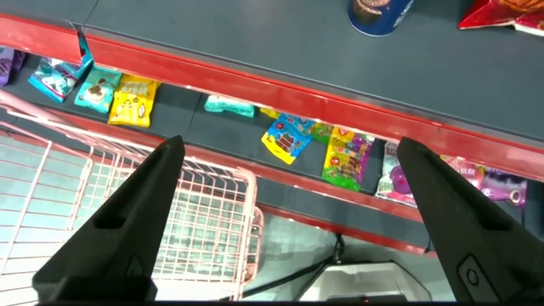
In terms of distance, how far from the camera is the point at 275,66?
0.33m

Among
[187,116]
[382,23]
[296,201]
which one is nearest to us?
[382,23]

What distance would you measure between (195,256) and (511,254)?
1137mm

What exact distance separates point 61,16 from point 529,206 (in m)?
1.01

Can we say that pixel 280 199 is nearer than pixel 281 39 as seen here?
No

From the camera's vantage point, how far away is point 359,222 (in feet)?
3.33

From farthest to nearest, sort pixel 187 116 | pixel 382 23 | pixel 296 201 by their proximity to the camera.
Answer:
pixel 296 201, pixel 187 116, pixel 382 23

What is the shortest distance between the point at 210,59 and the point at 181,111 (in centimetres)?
46.3

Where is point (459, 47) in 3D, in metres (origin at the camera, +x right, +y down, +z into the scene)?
(0.230, -0.135, 0.342)

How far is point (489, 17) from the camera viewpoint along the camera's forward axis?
335 mm

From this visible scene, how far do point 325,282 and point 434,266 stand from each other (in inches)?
19.37

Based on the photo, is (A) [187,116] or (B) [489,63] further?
(A) [187,116]

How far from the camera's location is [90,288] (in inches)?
2.56

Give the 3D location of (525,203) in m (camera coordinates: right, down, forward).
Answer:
(0.637, 0.116, 0.702)

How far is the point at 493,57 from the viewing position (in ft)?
1.11

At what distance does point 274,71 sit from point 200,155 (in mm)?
463

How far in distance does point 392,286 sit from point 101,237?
3.398ft

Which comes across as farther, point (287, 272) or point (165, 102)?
point (287, 272)

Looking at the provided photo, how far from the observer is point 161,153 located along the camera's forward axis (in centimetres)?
10.8

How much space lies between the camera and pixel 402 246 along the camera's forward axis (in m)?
1.03

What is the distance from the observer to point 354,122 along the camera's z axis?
1.097ft

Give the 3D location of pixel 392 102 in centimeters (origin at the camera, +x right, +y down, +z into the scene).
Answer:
(13.6, -6.2, 31.6)

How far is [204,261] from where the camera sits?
1.07 meters
